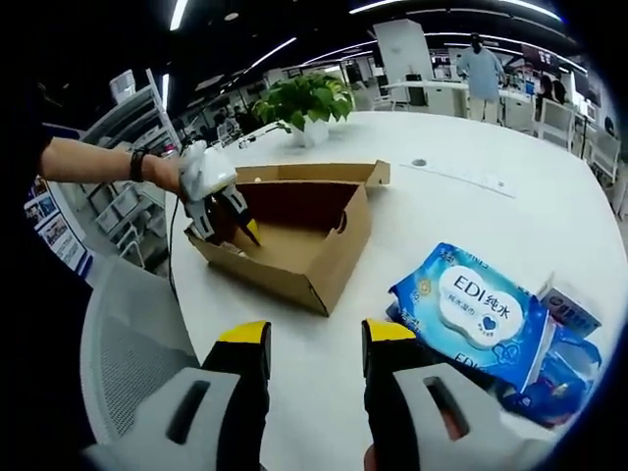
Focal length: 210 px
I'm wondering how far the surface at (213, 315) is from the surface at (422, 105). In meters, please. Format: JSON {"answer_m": 4.844}
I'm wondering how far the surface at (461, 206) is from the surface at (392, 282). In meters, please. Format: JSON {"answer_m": 0.199}
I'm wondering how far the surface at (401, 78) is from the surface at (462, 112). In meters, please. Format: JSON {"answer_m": 2.631}
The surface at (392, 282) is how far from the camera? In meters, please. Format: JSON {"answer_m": 0.242}
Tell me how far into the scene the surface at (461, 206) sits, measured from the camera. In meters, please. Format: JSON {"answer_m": 0.294}
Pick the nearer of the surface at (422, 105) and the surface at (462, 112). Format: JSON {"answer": "surface at (462, 112)"}
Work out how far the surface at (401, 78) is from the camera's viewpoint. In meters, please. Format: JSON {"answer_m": 3.794}
